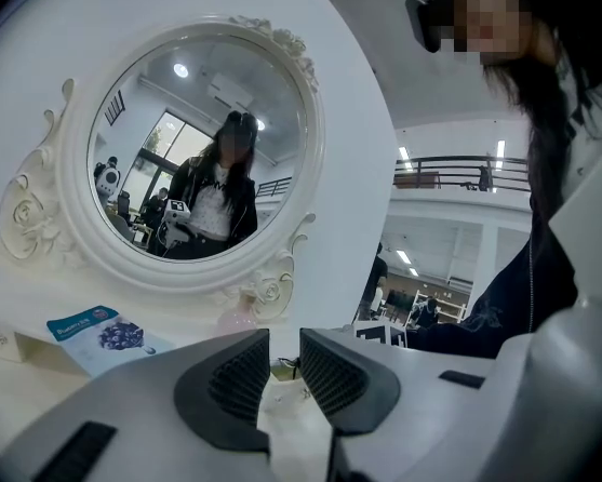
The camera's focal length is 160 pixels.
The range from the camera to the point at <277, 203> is 0.396 m.
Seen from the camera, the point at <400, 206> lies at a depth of 2.573 m.
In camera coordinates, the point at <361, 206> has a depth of 0.673 m.
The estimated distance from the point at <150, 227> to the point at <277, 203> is 0.277 m.
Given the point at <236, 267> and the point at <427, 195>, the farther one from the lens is the point at <427, 195>.
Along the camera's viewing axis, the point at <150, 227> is 0.223 m out.
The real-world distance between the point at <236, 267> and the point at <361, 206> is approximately 0.568 m.
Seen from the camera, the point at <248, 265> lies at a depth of 0.326 m.
